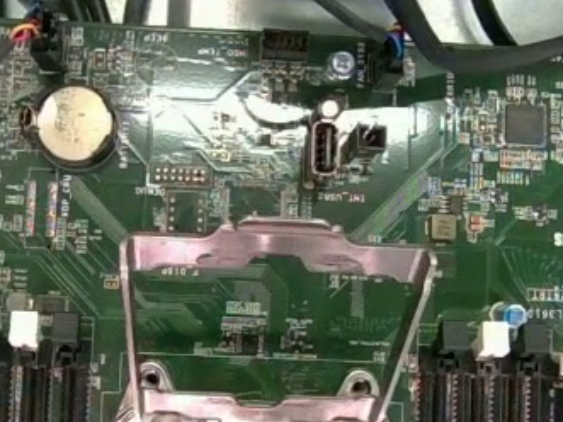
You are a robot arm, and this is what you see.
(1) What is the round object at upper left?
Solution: A coin cell battery
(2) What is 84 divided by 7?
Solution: 12
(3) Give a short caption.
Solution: A green circuit board with a metal bracket, slots and cables, seen from above.
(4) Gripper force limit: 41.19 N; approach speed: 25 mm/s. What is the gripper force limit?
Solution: 41.19 N
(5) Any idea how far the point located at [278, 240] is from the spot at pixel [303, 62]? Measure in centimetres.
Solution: 8.1 centimetres.
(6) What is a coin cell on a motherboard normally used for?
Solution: Keeping the clock and settings powered
